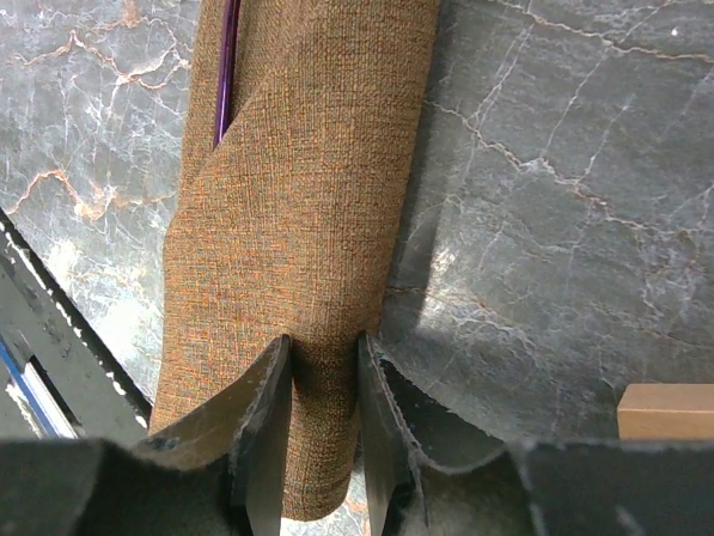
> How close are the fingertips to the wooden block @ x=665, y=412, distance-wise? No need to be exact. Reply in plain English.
Straight-line range from the fingertips to the wooden block @ x=665, y=412: 3 inches.
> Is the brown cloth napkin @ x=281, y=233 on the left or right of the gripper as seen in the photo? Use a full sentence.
In the photo, the brown cloth napkin @ x=281, y=233 is found to the left of the gripper.
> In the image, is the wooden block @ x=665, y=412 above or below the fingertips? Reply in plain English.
In the image, the wooden block @ x=665, y=412 is below the fingertips.
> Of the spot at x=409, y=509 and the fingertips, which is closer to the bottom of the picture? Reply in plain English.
The spot at x=409, y=509 is closer to the bottom edge than the fingertips.
